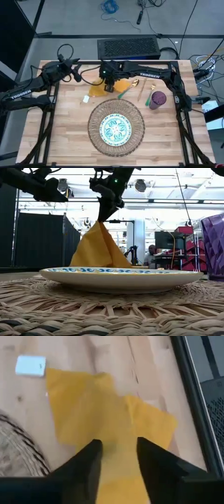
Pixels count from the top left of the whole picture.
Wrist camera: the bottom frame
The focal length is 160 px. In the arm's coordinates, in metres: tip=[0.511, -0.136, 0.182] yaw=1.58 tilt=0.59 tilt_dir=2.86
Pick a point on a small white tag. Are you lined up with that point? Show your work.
Small white tag: pixel (31, 365)
Going straight down, the gripper lands at: (90, 445)
Offset right in the picture: about -0.106 m
Offset up in the picture: about 0.137 m
Picture right, in the arm's axes = (cos(yaw), sin(yaw)) = (cos(1.58), sin(1.58)) = (-0.009, 1.000)
Picture up, in the arm's axes = (-sin(yaw), cos(yaw)) = (-1.000, -0.009)
Move = offset right * picture right + offset up * picture up = -0.106 * (-0.009, 1.000) + 0.137 * (-1.000, -0.009) = (-0.136, -0.107) m
Goal = tip + move = (0.511, -0.136) + (-0.136, -0.107) = (0.375, -0.243) m
Distance to move = sqrt((-0.136)^2 + (-0.107)^2) = 0.173 m
Lined up (within 0.02 m)? 0.173 >= 0.02, so no
